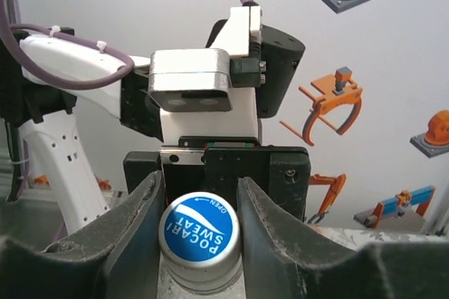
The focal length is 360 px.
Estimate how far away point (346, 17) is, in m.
0.679
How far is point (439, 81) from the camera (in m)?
0.739
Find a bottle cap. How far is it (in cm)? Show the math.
Location: (199, 232)
Endpoints: (199, 192), (199, 291)
Span in the image = 291 - 192 = 99 px
Physical span ~ 3.4 cm
Distance = focal length * physical span / span in the image = 360 * 3.4 / 99 = 12.4 cm
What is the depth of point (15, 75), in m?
0.430
